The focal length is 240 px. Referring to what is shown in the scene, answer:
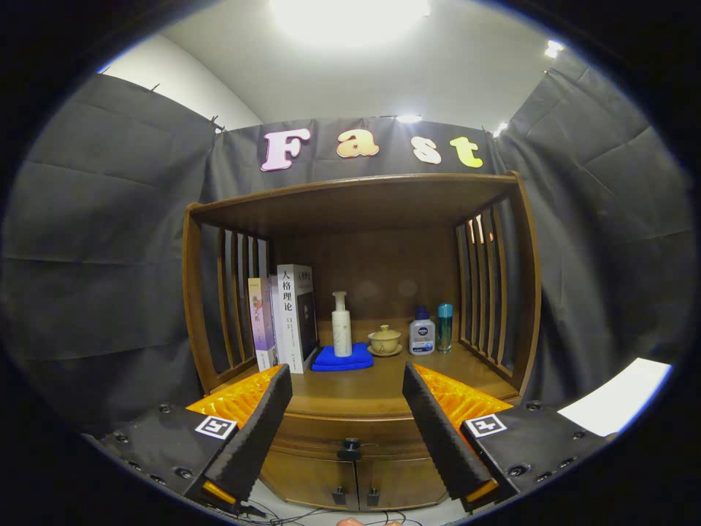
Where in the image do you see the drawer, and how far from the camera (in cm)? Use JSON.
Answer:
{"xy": [349, 432], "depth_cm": 27.0}

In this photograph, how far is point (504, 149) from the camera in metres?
1.278

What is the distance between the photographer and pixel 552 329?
2.273 ft

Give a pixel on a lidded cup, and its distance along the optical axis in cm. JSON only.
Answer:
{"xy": [385, 340], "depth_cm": 52.7}

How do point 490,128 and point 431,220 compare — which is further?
point 490,128

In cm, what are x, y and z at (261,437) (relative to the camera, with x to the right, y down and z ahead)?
(-3.8, 8.3, 6.8)

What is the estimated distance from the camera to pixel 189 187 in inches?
39.19

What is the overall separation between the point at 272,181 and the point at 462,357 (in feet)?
4.484

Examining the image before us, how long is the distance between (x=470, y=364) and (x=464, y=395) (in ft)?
1.407

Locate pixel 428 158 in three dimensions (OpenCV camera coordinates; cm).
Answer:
(51.7, -79.7, 139.2)

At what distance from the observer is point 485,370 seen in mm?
375

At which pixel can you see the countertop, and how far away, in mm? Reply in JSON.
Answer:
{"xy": [353, 391], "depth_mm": 370}

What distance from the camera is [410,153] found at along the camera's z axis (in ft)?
4.584

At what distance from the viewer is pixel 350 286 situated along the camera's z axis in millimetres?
648

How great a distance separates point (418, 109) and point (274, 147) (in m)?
2.359

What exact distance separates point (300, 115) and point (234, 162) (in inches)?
94.02

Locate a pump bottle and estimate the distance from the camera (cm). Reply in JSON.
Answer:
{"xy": [341, 325], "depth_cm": 53.6}

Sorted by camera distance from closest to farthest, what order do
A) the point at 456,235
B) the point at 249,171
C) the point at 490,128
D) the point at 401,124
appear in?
the point at 456,235, the point at 249,171, the point at 401,124, the point at 490,128

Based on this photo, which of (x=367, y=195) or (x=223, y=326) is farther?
(x=223, y=326)

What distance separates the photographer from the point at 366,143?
140.5cm

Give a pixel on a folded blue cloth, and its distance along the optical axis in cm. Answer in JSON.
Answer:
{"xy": [334, 363], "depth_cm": 47.2}

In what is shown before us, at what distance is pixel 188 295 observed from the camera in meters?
0.331

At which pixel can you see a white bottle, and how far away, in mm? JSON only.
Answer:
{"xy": [422, 332], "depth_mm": 524}
